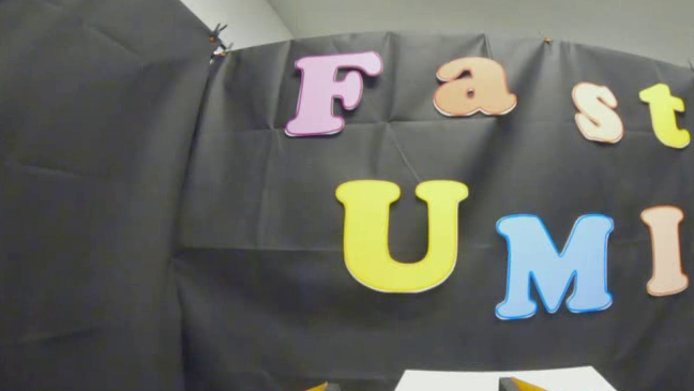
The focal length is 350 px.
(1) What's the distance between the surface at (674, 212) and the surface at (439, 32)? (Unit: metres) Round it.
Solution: The distance from the surface at (674, 212) to the surface at (439, 32) is 1.09 meters.
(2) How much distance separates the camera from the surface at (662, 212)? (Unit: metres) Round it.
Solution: The depth of the surface at (662, 212) is 0.73 meters.
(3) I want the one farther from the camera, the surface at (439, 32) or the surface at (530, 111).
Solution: Of the surface at (439, 32) and the surface at (530, 111), the one farther from the camera is the surface at (439, 32).
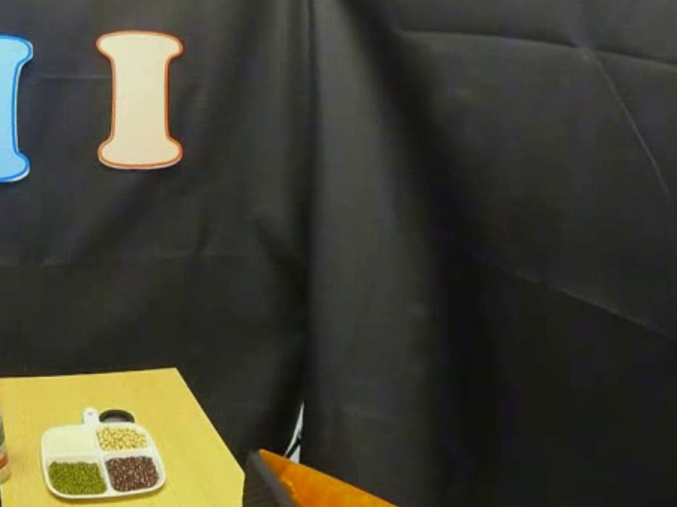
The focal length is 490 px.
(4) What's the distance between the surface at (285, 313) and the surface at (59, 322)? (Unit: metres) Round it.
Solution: The distance from the surface at (285, 313) to the surface at (59, 322) is 0.50 meters.
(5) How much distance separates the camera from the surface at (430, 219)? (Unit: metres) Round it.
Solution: The depth of the surface at (430, 219) is 0.80 meters.
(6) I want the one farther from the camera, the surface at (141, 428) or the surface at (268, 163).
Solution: Of the surface at (141, 428) and the surface at (268, 163), the one farther from the camera is the surface at (268, 163).
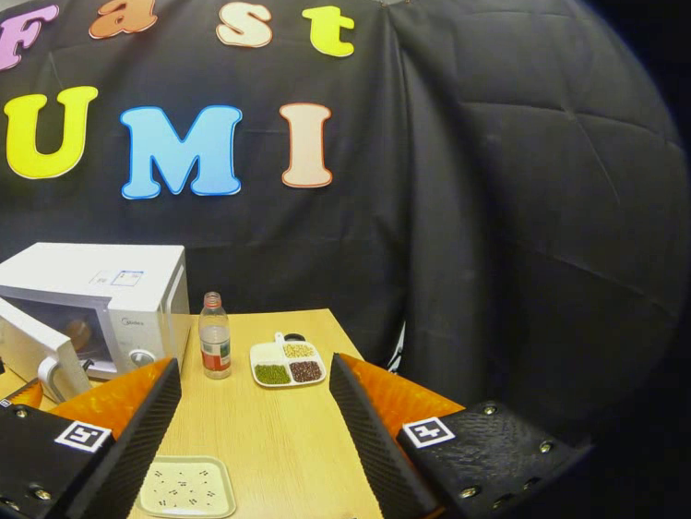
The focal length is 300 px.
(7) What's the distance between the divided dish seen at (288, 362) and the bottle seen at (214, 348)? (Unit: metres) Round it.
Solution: The distance from the divided dish seen at (288, 362) to the bottle seen at (214, 348) is 0.18 meters.
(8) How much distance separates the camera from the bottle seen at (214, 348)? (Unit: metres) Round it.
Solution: The depth of the bottle seen at (214, 348) is 0.48 meters.
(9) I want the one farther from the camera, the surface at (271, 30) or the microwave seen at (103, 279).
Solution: Of the surface at (271, 30) and the microwave seen at (103, 279), the one farther from the camera is the surface at (271, 30).
